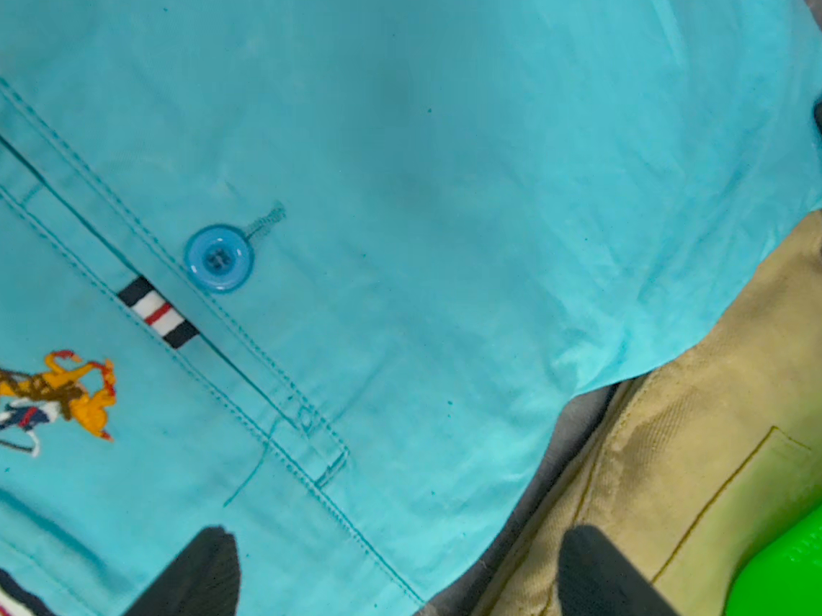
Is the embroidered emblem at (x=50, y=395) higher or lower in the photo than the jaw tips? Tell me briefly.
The embroidered emblem at (x=50, y=395) is higher in the photo.
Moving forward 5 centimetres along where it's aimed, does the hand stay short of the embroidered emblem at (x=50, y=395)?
nope
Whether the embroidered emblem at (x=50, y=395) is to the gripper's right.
nope
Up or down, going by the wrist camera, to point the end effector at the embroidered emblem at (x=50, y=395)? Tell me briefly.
Nudge it up.
